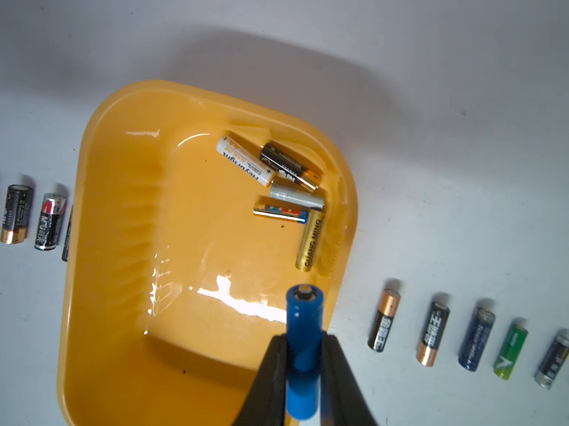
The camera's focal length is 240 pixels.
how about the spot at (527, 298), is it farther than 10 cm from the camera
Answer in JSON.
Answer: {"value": true}
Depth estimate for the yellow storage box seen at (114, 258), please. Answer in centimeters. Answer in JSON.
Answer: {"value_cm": 18.2}
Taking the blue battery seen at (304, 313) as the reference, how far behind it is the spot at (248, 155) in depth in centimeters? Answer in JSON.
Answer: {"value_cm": 10.1}
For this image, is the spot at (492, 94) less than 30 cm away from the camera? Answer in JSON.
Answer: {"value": true}
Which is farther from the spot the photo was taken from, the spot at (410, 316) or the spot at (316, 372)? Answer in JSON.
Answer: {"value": "spot at (410, 316)"}
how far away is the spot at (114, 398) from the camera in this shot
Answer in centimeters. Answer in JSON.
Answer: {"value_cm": 19.8}
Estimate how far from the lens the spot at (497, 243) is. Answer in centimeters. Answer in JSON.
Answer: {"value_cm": 17.9}
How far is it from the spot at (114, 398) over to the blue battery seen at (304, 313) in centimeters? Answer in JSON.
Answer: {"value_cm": 20.8}
